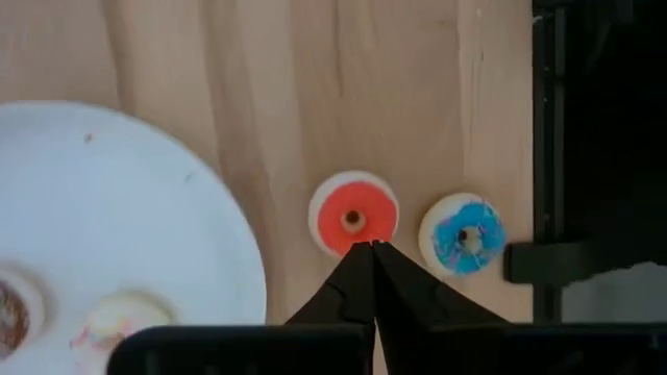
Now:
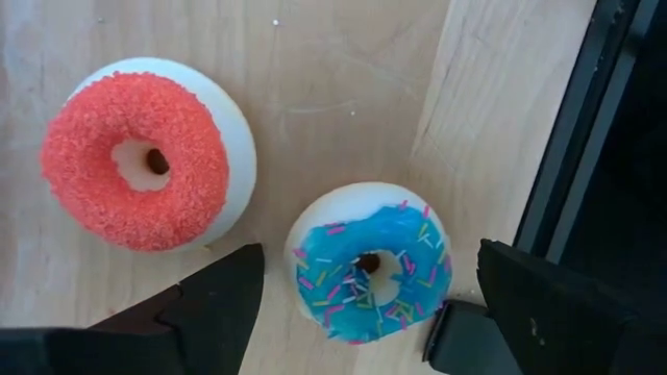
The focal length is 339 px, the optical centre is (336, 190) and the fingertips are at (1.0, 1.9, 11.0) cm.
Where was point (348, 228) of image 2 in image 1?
[451, 220]
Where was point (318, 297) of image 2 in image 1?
[444, 256]
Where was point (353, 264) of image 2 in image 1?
[457, 236]
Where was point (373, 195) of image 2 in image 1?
[457, 201]
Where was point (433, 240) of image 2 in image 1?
[490, 213]
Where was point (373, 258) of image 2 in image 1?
[463, 231]
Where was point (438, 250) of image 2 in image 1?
[495, 217]
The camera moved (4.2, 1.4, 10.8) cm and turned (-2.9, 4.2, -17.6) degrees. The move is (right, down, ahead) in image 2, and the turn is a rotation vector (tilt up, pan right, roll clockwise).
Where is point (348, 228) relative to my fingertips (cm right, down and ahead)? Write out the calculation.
In image 1: (451, 220)
Lens distortion: small
With the camera's turn undone = (451, 220) rotated by (2.9, -4.2, 17.6) degrees = (412, 231)
Disparity in x = 412 − 348 = 64 px
Pixels from centre = 412 − 336 = 76 px
Depth = (focal length × move right − pixels from centre × move ahead) / disparity = (339 × 4.2 − 76 × 10.8) / 64 = (1423.8 − 820.8) / 64 = 603 / 64 = 9.4 cm
Right of the camera = (x − centre x) × depth / focal length = (348 − 336) × 9.4 / 339 = 0.3 cm
Down from the camera = (y − centre y) × depth / focal length = (228 − 190) × 9.4 / 339 = 1.1 cm
Offset = (right, down, depth) − fingertips = (0.3, 1.1, 9.4) − (1.0, 1.9, 11.0) = (-0.7, -0.8, -1.6) cm
If I closed now, would that point be between the fingertips? maybe
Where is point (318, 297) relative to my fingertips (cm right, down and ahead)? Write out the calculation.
In image 1: (444, 256)
Lens distortion: small
With the camera's turn undone = (444, 256) rotated by (2.9, -4.2, 17.6) degrees = (395, 262)
Disparity in x = 395 − 318 = 77 px
Pixels from centre = 395 − 336 = 59 px
Depth = (focal length × move right − pixels from centre × move ahead) / disparity = (339 × 4.2 − 59 × 10.8) / 77 = (1423.8 − 637.2) / 77 = 786.6 / 77 = 10.2 cm
Right of the camera = (x − centre x) × depth / focal length = (318 − 336) × 10.2 / 339 = -0.5 cm
Down from the camera = (y − centre y) × depth / focal length = (297 − 190) × 10.2 / 339 = 3.2 cm
Offset = (right, down, depth) − fingertips = (-0.5, 3.2, 10.2) − (1.0, 1.9, 11.0) = (-1.5, 1.3, -0.8) cm
If I closed now, would that point be between the fingertips? yes
